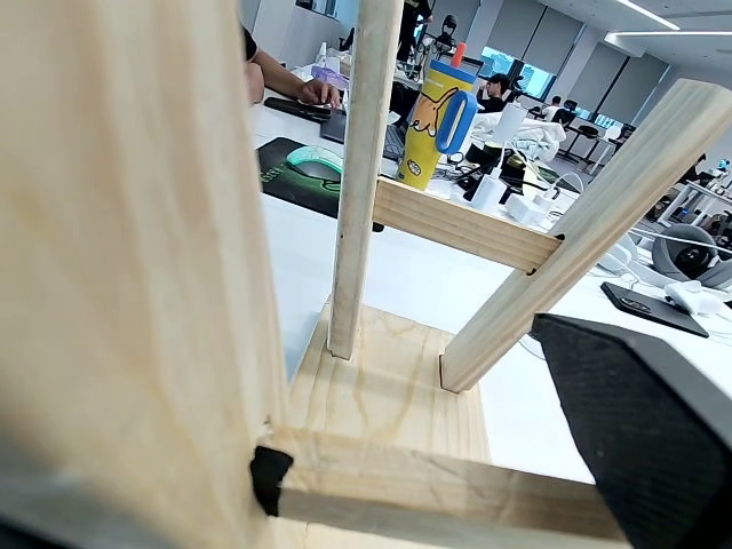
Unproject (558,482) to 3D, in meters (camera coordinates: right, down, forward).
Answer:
(0.035, 0.034, 0.065)

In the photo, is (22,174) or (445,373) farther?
(445,373)

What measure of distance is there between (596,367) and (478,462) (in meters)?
0.03

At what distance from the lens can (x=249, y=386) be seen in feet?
0.21

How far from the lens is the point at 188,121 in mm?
48

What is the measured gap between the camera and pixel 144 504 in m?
0.04

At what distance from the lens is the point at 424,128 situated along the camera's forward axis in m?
0.58

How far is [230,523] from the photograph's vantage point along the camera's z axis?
0.06m

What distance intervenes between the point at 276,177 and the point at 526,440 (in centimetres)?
39.9

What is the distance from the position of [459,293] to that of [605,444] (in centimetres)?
30.8

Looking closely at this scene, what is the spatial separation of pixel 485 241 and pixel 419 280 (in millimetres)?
168

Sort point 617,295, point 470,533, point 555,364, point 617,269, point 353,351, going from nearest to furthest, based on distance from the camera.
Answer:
point 470,533
point 555,364
point 353,351
point 617,295
point 617,269

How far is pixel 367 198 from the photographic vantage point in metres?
0.15

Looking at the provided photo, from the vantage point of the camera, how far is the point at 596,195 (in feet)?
0.60

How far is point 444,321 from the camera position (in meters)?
0.32

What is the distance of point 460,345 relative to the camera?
23.7 centimetres

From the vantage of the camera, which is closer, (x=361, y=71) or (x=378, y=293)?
(x=361, y=71)

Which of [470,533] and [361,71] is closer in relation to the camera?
[470,533]

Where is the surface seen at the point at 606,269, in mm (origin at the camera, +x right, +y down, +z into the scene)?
(394, -53, 587)

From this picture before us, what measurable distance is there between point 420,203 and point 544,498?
0.15m

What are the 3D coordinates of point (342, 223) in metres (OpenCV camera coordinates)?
(-0.015, -0.037, 0.165)

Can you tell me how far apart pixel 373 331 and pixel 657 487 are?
0.23 m

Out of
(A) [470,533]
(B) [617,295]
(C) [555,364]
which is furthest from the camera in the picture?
(B) [617,295]
